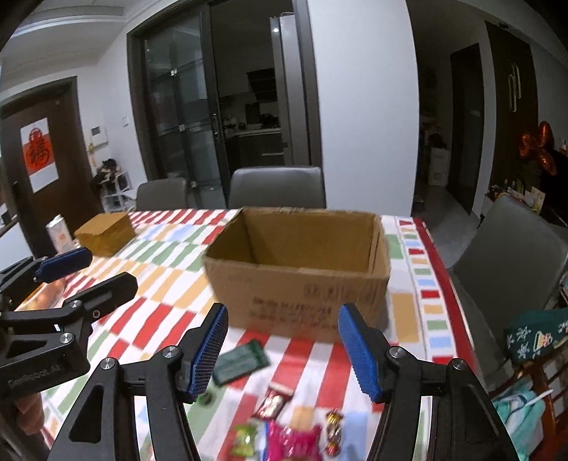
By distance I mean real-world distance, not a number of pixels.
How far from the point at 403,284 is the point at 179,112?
189.2 centimetres

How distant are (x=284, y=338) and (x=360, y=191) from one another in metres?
1.231

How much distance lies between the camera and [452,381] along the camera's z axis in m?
0.052

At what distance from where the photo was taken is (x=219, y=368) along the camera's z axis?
27.5 centimetres

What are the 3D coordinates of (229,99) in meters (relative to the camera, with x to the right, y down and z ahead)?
(-0.904, -2.228, 3.359)

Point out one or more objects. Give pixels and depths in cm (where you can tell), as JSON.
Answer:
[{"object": "yellow-green sweet", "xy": [245, 439], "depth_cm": 17.9}, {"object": "gold sweet", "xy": [334, 426], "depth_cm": 18.6}, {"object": "dark green packet", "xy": [241, 361], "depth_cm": 28.6}, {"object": "open cardboard box", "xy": [302, 275], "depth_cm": 24.1}, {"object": "pink wrapper", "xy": [295, 443]}]

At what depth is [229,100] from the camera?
11.073ft

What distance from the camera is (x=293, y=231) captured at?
388mm

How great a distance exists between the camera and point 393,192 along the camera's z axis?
4.326 feet

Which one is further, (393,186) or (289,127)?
(289,127)

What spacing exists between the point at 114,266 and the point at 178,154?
4.860 ft

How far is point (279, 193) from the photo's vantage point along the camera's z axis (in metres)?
0.829

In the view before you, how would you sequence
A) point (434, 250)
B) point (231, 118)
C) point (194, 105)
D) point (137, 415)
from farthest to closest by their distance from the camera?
point (231, 118) > point (194, 105) > point (434, 250) > point (137, 415)

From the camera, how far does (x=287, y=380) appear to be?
264 millimetres

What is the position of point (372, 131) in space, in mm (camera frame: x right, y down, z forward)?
(508, -580, 1175)

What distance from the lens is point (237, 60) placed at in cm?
283.4

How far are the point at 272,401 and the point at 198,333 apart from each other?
211 mm
